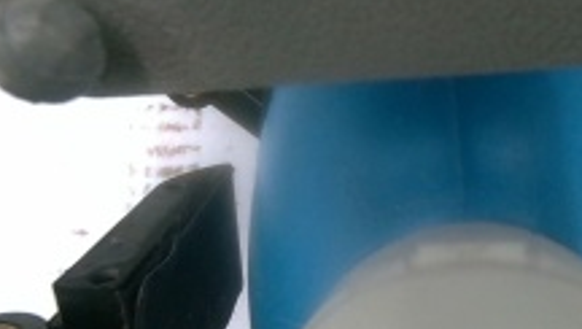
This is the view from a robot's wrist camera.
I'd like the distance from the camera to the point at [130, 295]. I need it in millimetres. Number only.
83
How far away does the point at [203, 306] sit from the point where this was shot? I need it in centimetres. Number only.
10.4
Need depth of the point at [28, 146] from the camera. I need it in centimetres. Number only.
34.5
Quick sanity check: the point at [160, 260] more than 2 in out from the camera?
Yep.
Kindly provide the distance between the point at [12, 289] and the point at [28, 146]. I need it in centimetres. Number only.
7.9
